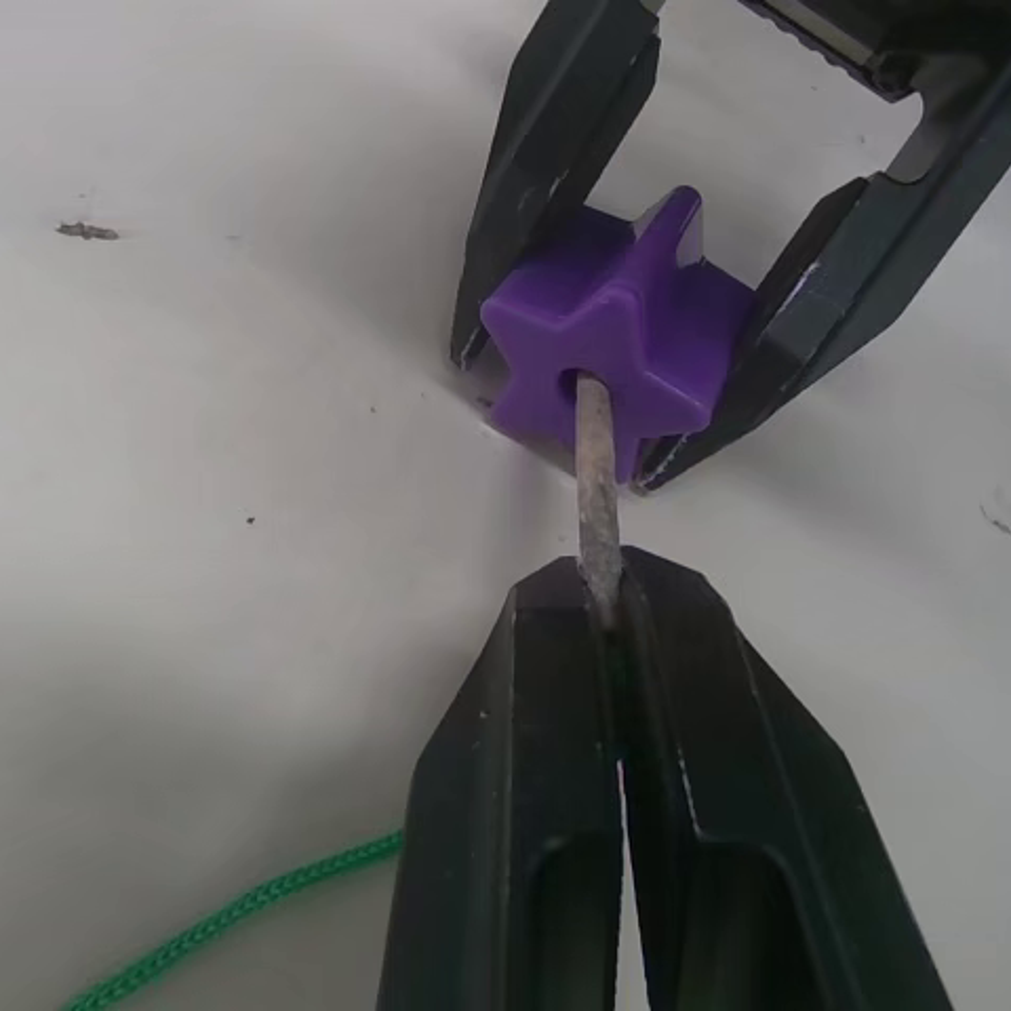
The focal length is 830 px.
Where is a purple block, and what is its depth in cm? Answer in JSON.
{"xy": [620, 300], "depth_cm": 10.0}
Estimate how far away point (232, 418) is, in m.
0.108
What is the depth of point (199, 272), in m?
0.117
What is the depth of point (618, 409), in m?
0.108
